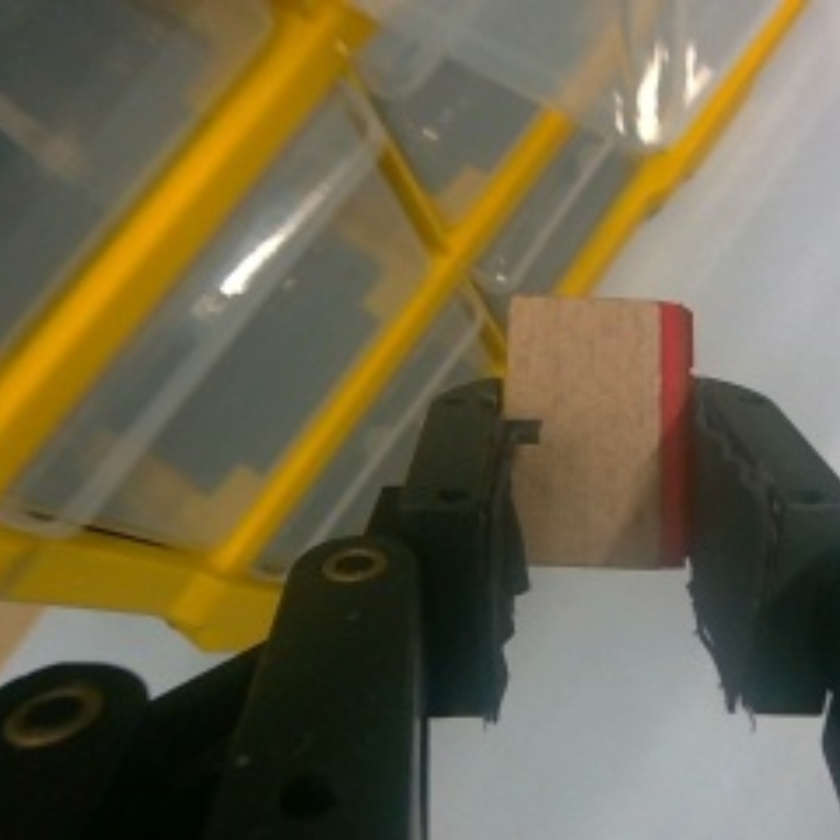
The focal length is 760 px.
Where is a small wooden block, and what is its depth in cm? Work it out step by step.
Position in the image: (600, 351)
Edge pixels: (596, 299), (596, 565)
Apparent size = 565 - 299 = 266 px
Actual size ≈ 3.1 cm
Depth = focal length * actual size / apparent size = 760 * 3.1 / 266 = 8.9 cm
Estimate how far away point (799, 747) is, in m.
0.290
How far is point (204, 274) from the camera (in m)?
0.163
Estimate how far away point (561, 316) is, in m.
0.088
